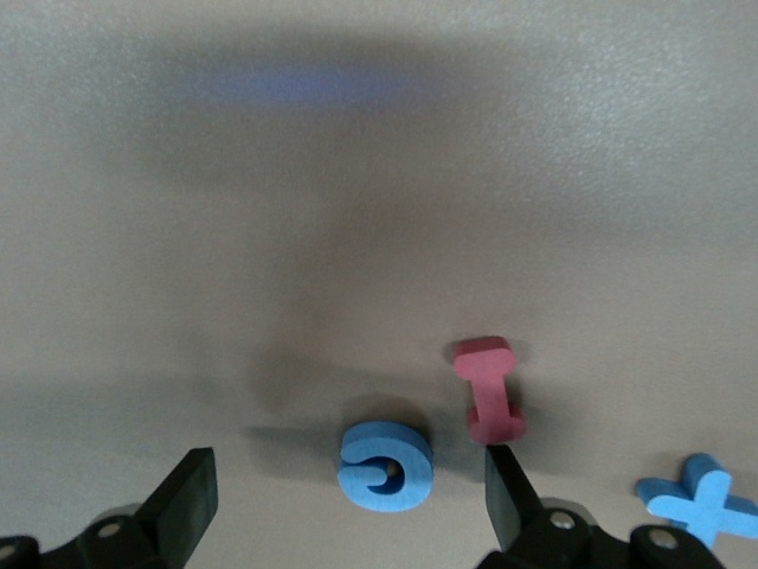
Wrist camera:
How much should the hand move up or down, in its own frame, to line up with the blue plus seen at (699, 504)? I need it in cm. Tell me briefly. 0.4 centimeters down in the tool frame.
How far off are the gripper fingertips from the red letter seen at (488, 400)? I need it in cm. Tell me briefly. Looks like 5.8 centimeters.
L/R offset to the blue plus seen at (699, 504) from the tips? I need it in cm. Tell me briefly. 10.8 centimeters to the right or so.
